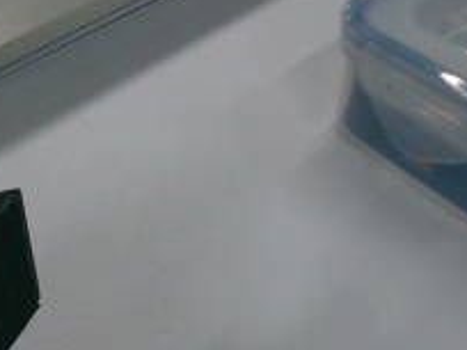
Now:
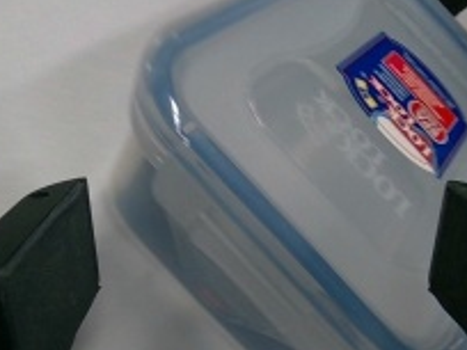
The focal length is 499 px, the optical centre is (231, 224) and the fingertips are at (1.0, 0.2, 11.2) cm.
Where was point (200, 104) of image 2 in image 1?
[379, 23]
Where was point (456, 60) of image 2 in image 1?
out of view
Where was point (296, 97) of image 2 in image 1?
[447, 10]
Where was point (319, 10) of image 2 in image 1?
out of view
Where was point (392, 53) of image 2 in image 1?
out of view
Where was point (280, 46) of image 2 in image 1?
out of view
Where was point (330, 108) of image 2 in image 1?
out of view
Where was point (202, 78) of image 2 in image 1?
[380, 12]
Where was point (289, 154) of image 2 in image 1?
[444, 38]
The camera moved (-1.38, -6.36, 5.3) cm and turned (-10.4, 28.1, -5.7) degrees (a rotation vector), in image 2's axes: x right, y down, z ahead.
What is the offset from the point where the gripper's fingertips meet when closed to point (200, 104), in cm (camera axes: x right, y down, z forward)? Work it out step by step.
Same point in image 1: (379, 23)
Lens distortion: small
With the camera's turn undone = (379, 23) rotated by (10.4, -28.1, 5.7) degrees = (156, -79)
Parallax in y = -79 - 104 = -183 px
Pixels from centre = -79 - 224 = -303 px
Depth = (focal length * move down - pixels from centre * move ahead) / parallax = (499 * (-6.36) - (-303) * 5.3) / (-183) = (-3173.64 - (-1605.9)) / (-183) = -1567.74 / (-183) = 8.6 cm
Right of the camera = (x - centre x) * depth / focal length = (200 - 231) * 8.6 / 499 = -0.5 cm
Down from the camera = (y - centre y) * depth / focal length = (104 - 224) * 8.6 / 499 = -2.1 cm
From the fingertips = (right, down, depth) - fingertips = (-0.5, -2.1, 8.6) - (1.0, 0.2, 11.2) = (-1.5, -2.3, -2.6) cm
Would the fingertips close on that exact spot? no
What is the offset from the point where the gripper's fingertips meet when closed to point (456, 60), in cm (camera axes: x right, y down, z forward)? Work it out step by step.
Same point in image 1: out of view, so can't triangulate
Estimated depth: about 14.5 cm
Right of the camera = (x - centre x) * depth / focal length = (456 - 231) * 14.5 / 499 = 6.5 cm
Down from the camera = (y - centre y) * depth / focal length = (60 - 224) * 14.5 / 499 = -4.8 cm
From the fingertips = (right, down, depth) - fingertips = (6.5, -4.8, 14.5) - (1.0, 0.2, 11.2) = (5.5, -5.0, 3.3) cm
Would the fingertips close on that exact spot? no
